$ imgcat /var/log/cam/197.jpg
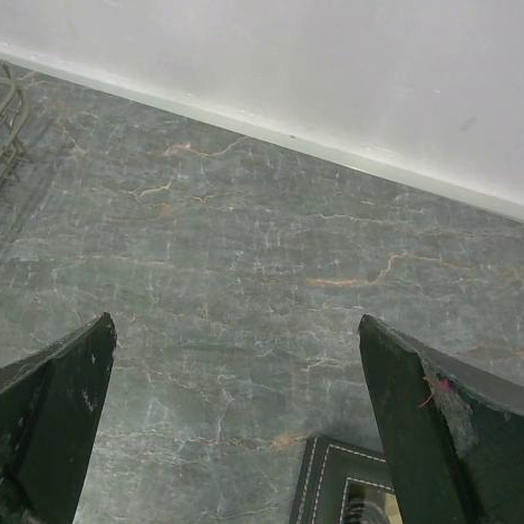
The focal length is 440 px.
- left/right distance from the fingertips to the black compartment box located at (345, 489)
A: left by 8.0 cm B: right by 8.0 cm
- B
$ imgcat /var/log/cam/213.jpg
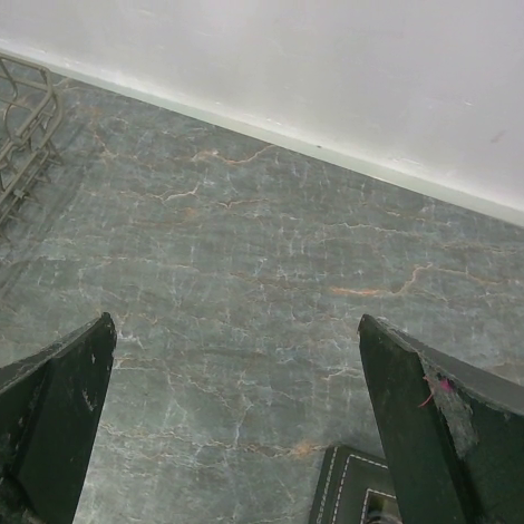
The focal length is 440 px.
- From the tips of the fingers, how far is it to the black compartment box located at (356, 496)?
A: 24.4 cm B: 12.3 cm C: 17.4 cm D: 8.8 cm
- A
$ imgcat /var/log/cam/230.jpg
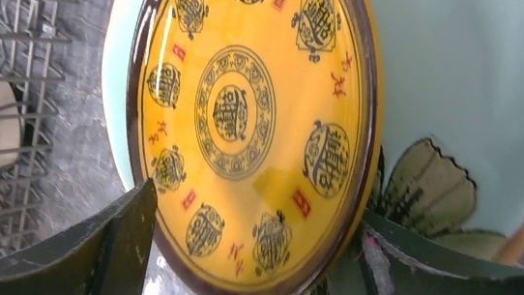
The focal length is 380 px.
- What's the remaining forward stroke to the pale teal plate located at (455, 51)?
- 1.6 cm
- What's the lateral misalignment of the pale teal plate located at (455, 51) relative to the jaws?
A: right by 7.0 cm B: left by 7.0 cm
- A
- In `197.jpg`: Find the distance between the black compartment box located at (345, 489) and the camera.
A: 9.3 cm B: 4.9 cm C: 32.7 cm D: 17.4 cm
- C
